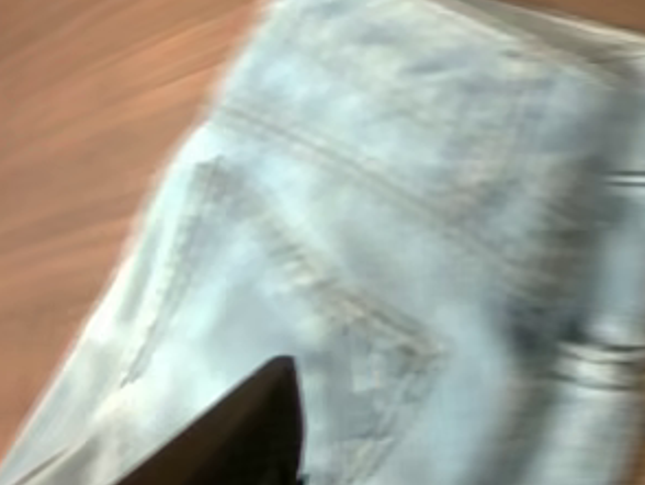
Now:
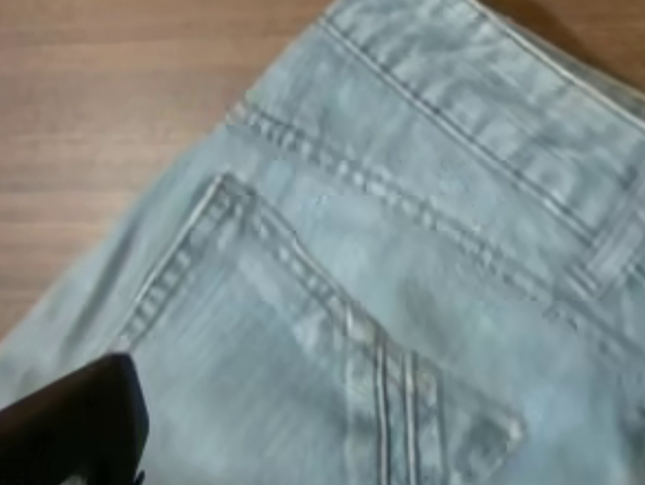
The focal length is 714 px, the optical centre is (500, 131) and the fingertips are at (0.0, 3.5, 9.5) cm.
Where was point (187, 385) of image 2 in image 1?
[200, 343]
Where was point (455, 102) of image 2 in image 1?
[353, 57]
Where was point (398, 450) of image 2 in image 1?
[343, 380]
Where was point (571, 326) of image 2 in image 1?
[461, 241]
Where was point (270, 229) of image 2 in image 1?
[241, 201]
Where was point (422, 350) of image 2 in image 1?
[355, 286]
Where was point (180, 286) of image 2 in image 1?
[184, 263]
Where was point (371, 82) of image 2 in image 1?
[295, 56]
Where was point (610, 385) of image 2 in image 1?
[498, 292]
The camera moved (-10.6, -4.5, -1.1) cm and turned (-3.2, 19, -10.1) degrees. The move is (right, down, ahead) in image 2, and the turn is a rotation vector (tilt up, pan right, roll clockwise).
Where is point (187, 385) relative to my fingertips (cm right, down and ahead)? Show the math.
In image 1: (200, 343)
Lens distortion: small
Without the rotation = (200, 343) rotated by (3.2, -19, 10.1) degrees = (-170, 254)
Disparity in x = -170 − 187 = -357 px
Pixels from centre = -170 − 500 = -670 px
Depth = (focal length × move right − pixels from centre × move ahead) / disparity = (714 × (-10.6) − (-670) × (-1.1)) / (-357) = (-7568.4 − 737) / (-357) = -8305.4 / (-357) = 23.3 cm
Right of the camera = (x − centre x) × depth / focal length = (187 − 500) × 23.3 / 714 = -10.2 cm
Down from the camera = (y − centre y) × depth / focal length = (385 − 131) × 23.3 / 714 = 8.3 cm
From the fingertips = (right, down, depth) − fingertips = (-10.2, 8.3, 23.3) − (0.0, 3.5, 9.5) = (-10.2, 4.8, 13.8) cm
Between the fingers? no
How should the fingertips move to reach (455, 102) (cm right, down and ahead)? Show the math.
In image 1: (353, 57)
Lens distortion: small
Without the rotation = (353, 57) rotated by (3.2, -19, 10.1) degrees = (98, -48)
Disparity in x = 98 − 455 = -357 px
Pixels from centre = 98 − 500 = -402 px
Depth = (focal length × move right − pixels from centre × move ahead) / disparity = (714 × (-10.6) − (-402) × (-1.1)) / (-357) = (-7568.4 − 442.2) / (-357) = -8010.6 / (-357) = 22.4 cm
Right of the camera = (x − centre x) × depth / focal length = (455 − 500) × 22.4 / 714 = -1.4 cm
Down from the camera = (y − centre y) × depth / focal length = (102 − 131) × 22.4 / 714 = -0.9 cm
From the fingertips = (right, down, depth) − fingertips = (-1.4, -0.9, 22.4) − (0.0, 3.5, 9.5) = (-1.4, -4.4, 12.9) cm
Between the fingers? no
